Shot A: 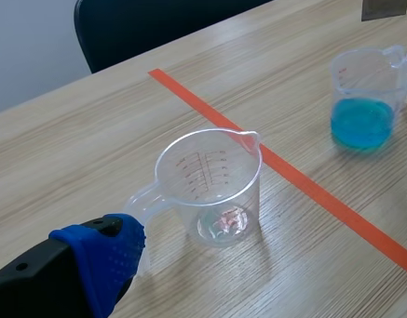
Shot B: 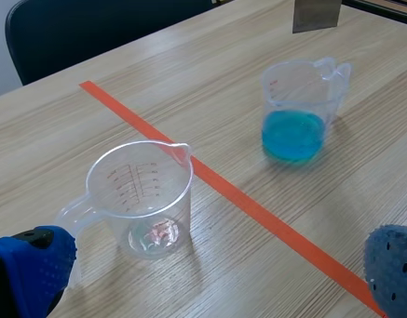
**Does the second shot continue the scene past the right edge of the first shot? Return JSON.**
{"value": "yes"}

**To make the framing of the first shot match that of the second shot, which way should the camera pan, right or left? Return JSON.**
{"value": "right"}

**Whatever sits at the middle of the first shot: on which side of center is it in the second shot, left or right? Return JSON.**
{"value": "left"}

